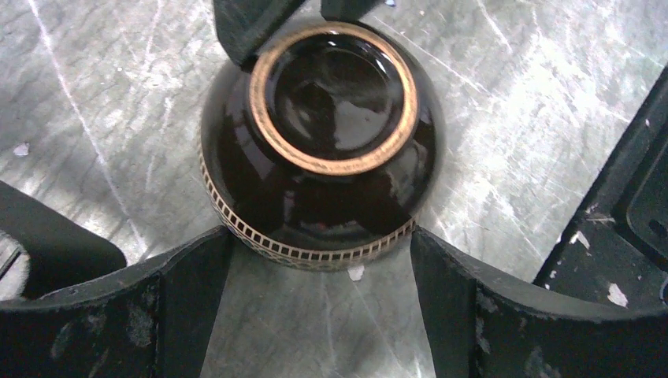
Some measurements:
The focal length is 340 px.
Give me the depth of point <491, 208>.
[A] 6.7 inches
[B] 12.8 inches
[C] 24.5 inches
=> A
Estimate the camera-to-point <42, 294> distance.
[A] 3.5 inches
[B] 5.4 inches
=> A
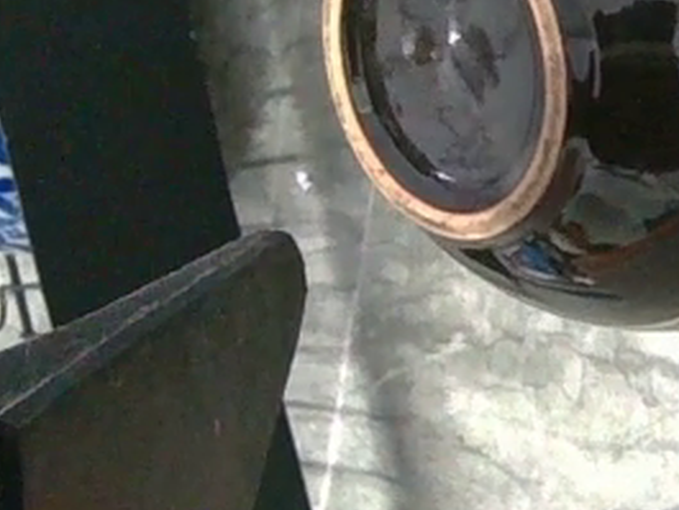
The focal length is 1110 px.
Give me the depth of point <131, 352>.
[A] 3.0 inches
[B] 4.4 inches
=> B
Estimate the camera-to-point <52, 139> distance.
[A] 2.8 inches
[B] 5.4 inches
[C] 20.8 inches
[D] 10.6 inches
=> D
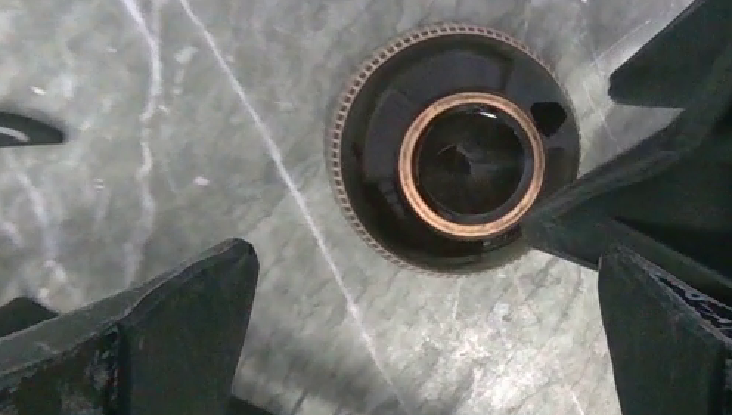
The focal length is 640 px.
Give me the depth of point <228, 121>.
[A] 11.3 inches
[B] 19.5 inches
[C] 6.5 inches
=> A
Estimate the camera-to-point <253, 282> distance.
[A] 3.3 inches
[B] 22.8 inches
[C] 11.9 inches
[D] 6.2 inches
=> D
